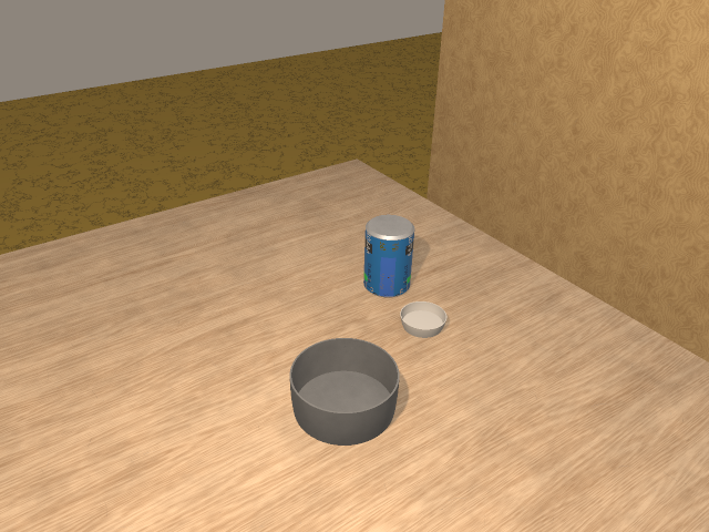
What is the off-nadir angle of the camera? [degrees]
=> 57°.
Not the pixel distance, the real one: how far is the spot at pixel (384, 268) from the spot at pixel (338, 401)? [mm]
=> 238 millimeters.
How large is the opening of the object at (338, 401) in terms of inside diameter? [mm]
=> 126 millimeters.
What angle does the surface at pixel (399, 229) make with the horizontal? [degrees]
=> 1°.
